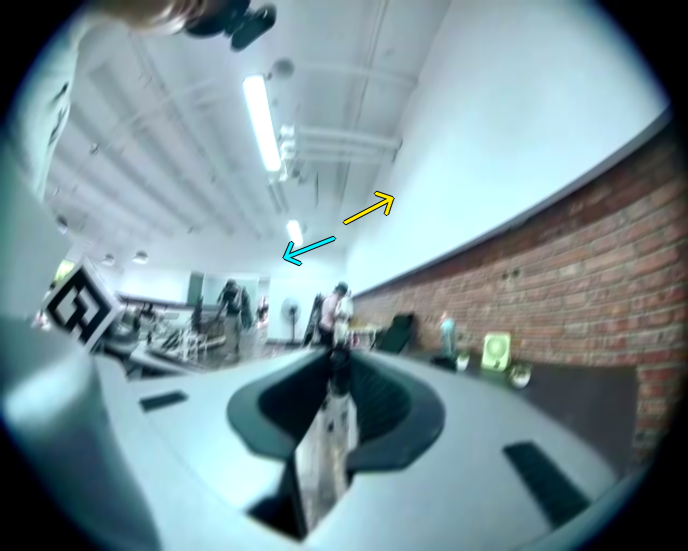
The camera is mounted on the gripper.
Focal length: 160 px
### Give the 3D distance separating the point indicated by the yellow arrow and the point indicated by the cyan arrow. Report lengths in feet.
14.2 feet

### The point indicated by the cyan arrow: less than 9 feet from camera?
nope

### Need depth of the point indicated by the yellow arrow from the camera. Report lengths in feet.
6.2 feet

